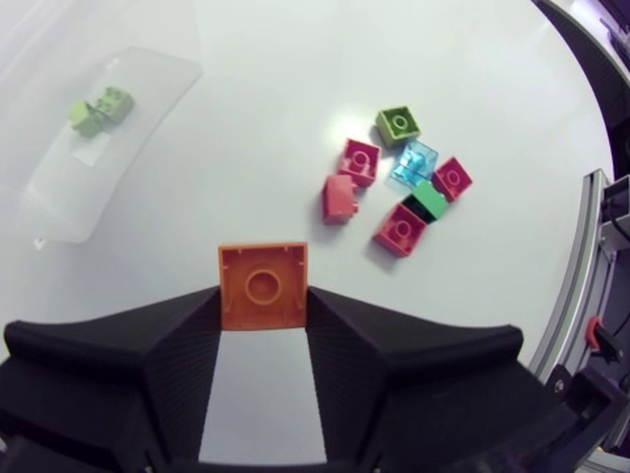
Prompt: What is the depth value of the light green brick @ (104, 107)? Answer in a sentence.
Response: The camera is 194 millimeters from the light green brick @ (104, 107).

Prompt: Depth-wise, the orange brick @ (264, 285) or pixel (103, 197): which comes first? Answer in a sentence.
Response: The closer one is the orange brick @ (264, 285).

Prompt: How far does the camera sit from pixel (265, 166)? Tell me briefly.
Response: Estimated at 252 millimeters.

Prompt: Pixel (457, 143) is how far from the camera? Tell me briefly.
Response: Roughly 279 millimeters from the viewpoint.

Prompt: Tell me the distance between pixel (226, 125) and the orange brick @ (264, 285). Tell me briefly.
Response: Straight line: 206 millimeters.

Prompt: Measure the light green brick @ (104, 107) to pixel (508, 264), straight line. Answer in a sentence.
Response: The distance is about 417 millimeters.

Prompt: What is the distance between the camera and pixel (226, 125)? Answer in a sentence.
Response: It's 256 millimeters away.

